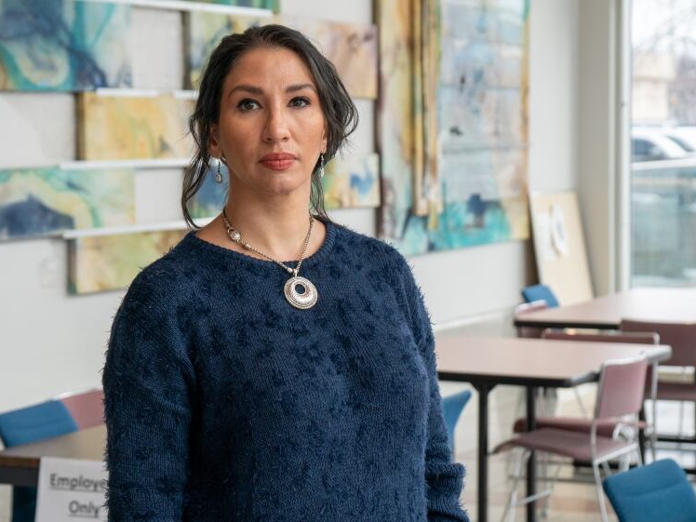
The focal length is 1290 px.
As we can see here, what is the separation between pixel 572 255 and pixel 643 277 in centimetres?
77

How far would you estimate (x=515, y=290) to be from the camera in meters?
10.3

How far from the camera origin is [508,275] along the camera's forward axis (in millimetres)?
10229

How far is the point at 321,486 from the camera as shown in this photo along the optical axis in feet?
5.66

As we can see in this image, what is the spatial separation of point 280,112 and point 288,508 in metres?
0.53

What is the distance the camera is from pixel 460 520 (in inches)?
77.6

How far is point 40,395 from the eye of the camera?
5.99m

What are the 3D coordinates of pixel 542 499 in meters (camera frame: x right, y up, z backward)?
(1.05, -1.28, -6.96)

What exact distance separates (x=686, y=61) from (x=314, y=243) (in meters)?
9.77

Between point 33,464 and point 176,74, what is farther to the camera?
point 176,74

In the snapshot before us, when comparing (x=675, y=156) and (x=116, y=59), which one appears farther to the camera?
(x=675, y=156)

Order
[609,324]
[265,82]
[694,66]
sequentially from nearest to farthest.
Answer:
[265,82], [609,324], [694,66]

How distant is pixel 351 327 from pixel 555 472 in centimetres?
607

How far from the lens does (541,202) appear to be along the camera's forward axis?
35.0 ft

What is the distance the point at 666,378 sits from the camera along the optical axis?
1072 centimetres

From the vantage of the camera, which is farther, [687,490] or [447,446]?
[687,490]

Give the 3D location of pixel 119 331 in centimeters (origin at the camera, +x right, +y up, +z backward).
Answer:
(-30, -9, -170)

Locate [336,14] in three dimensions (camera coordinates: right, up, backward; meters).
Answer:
(-0.07, 1.54, -8.09)

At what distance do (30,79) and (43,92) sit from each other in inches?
5.1

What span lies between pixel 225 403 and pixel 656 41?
1004 centimetres

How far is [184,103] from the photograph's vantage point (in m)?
6.69

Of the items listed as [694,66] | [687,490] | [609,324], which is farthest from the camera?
[694,66]

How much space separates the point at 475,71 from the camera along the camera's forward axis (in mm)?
9635
